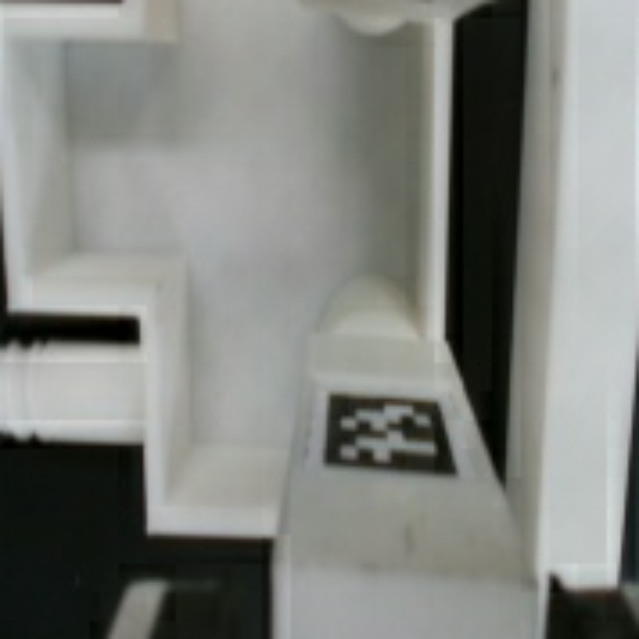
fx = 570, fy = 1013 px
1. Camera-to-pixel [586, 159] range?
122 mm
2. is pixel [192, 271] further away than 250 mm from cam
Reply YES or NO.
NO
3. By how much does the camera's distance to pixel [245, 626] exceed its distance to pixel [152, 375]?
39 mm
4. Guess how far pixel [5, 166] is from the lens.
132 mm
